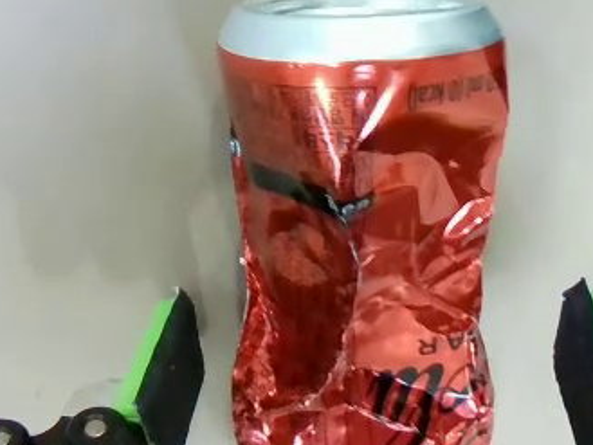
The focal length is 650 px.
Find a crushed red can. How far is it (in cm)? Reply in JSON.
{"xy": [363, 272], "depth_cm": 11.0}
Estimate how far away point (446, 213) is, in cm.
11.1
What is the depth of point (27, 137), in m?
0.130
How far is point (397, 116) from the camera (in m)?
0.099
